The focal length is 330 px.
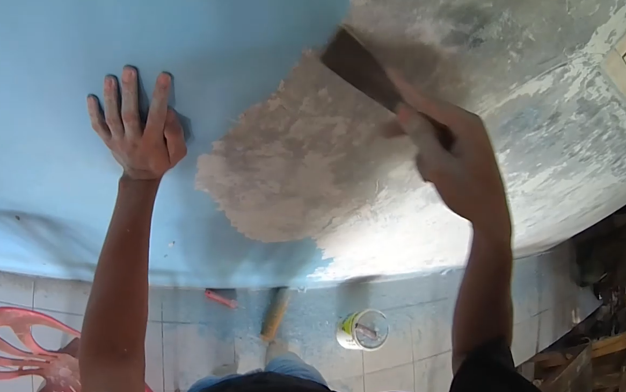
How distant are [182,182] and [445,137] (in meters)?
0.381

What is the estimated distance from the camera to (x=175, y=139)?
13.15 inches

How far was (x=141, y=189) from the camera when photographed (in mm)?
352

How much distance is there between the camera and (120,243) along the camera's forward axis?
1.037ft

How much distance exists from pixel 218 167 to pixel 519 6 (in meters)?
0.427

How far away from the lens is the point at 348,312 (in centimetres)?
149.6

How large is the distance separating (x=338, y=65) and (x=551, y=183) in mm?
804

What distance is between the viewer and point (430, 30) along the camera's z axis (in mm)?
269

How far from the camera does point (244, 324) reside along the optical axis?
4.291ft

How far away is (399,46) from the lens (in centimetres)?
28.6

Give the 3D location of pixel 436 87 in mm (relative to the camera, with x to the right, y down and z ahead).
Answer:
(146, -121, 349)

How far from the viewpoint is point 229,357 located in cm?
122.5

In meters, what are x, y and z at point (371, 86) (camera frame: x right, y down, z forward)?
(0.053, -0.094, 0.276)

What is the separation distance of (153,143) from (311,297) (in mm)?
1261

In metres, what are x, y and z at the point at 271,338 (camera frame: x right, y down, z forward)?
(-0.157, 0.612, 1.319)

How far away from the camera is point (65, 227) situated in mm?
599
